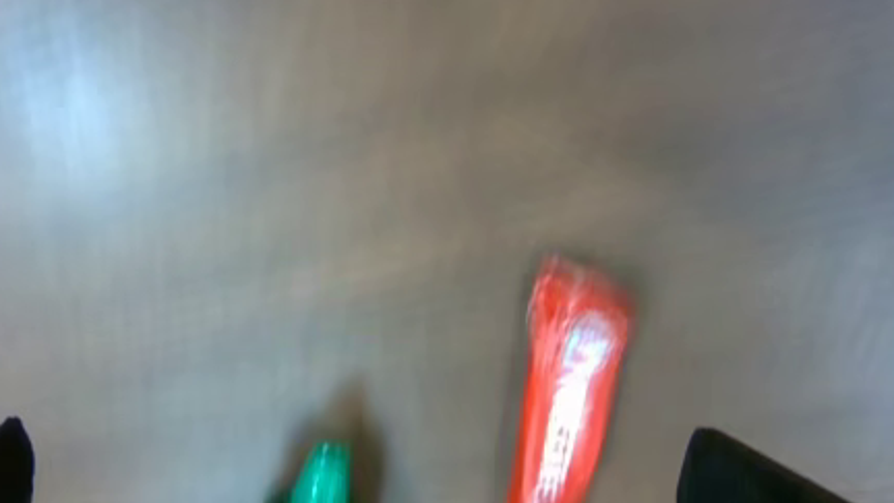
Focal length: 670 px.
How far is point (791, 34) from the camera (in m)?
0.183
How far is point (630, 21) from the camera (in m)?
0.188
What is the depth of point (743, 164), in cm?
19.7
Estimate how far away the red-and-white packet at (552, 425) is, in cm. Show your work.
Real span ≈ 2.7 cm
Edge pixels: (521, 421), (603, 433)
Span in the image = √((603 - 521)² + (433 - 421)²) = 83 px
Distance from the camera = focal length × real span / span in the image = 670 × 2.7 / 83 = 21.8 cm
